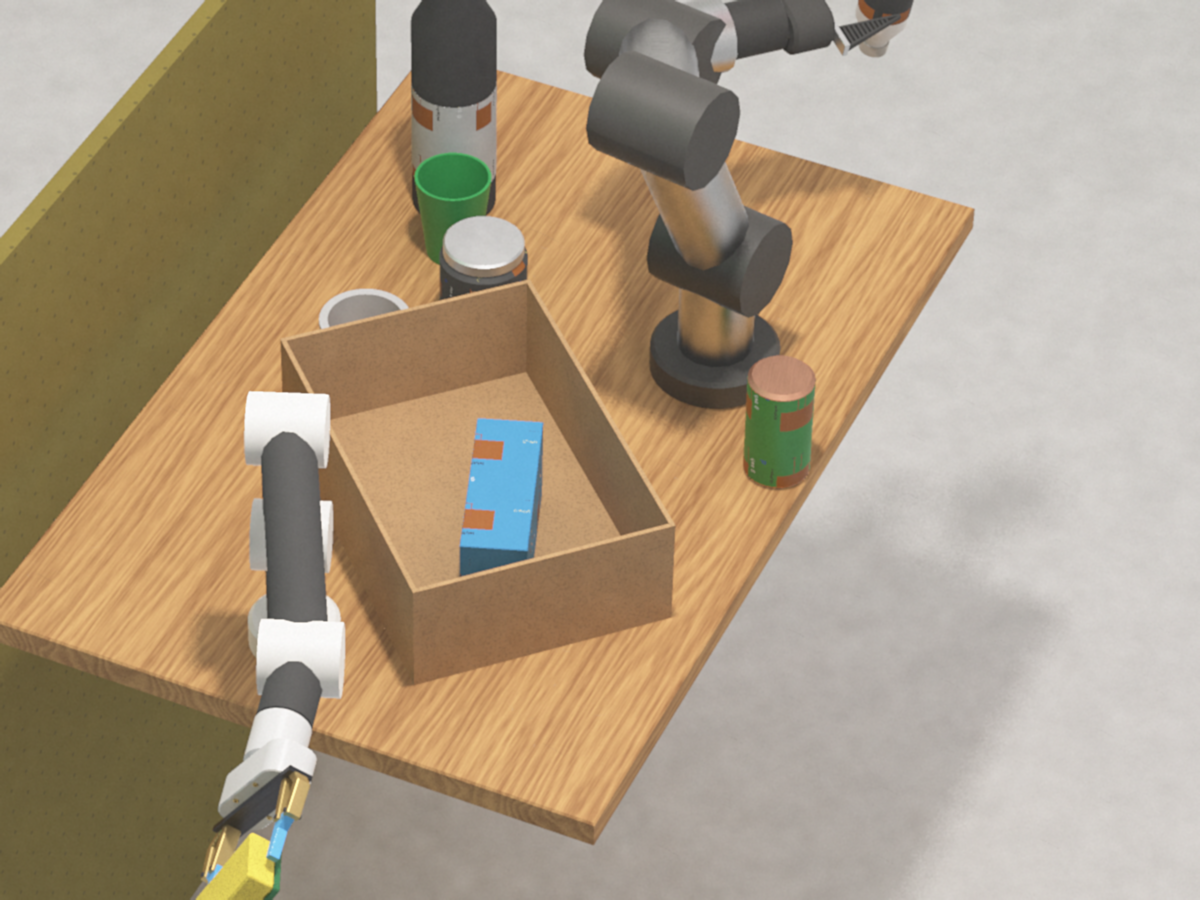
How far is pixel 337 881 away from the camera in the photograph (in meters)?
5.363

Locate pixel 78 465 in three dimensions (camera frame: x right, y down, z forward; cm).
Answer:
(-52.6, 1.6, 467.0)

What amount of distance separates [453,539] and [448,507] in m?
0.046

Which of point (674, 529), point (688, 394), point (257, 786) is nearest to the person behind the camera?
point (257, 786)

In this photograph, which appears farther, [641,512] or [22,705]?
[22,705]

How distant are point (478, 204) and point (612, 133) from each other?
0.439 metres

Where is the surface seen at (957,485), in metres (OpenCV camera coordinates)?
(0.455, 0.045, 5.888)

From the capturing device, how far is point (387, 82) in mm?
6483

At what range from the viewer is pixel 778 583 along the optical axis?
574.8cm

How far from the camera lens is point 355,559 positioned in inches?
174.30

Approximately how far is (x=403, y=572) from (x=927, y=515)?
5.540ft

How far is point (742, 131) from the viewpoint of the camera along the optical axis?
641.8 centimetres

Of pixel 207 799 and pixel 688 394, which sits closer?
pixel 688 394

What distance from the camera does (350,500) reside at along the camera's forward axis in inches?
172.83

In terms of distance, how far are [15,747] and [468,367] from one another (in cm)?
61.6

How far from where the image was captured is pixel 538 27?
21.605ft

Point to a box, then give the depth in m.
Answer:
[502, 495], 4.379 m

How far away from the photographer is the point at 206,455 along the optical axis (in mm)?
4556
